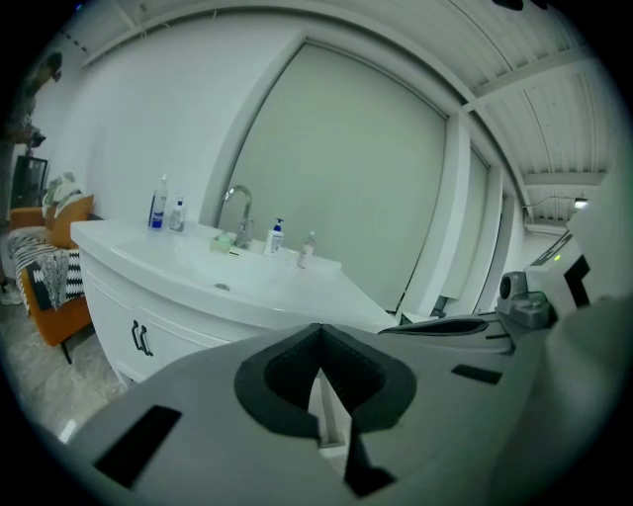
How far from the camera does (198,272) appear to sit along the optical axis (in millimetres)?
484

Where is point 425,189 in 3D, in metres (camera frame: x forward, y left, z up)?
(1.028, -0.891, 0.513)

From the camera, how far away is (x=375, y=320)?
31.3 centimetres

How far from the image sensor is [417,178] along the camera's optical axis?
0.996 meters

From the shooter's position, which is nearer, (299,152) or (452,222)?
(299,152)

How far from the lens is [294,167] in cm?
82.4

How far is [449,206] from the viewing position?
952 millimetres

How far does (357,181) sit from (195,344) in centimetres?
109.7

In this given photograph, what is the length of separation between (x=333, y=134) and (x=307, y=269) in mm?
864

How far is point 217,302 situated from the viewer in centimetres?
22.8

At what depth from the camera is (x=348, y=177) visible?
2.944 ft

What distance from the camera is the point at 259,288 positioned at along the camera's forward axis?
506mm

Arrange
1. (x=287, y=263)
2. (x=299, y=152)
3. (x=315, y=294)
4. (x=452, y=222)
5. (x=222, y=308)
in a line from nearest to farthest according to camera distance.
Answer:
1. (x=222, y=308)
2. (x=315, y=294)
3. (x=287, y=263)
4. (x=299, y=152)
5. (x=452, y=222)

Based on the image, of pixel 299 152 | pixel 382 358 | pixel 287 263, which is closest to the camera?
pixel 382 358

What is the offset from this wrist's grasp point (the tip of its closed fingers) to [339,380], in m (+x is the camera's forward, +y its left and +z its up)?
(-0.034, -0.006, -0.029)

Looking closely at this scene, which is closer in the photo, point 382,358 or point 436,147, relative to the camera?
point 382,358

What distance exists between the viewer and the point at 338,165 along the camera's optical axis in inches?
34.23

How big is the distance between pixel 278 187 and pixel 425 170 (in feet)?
3.877

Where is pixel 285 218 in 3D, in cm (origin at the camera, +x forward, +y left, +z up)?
(87.5, 19.7, 19.4)

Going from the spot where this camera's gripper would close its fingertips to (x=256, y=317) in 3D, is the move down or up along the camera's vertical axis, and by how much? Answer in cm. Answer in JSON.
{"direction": "down", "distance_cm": 6.8}

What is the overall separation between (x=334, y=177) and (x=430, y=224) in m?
0.922

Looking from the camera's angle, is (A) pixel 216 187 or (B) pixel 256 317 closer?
(B) pixel 256 317

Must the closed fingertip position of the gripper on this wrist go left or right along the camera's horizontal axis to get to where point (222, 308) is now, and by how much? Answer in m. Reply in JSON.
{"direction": "left", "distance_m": 0.180}

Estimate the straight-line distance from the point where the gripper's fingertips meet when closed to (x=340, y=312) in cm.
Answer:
23.3

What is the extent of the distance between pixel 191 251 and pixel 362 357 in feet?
2.259

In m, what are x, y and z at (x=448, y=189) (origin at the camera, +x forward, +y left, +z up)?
(0.968, -1.099, 0.523)

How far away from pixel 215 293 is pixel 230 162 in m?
0.829
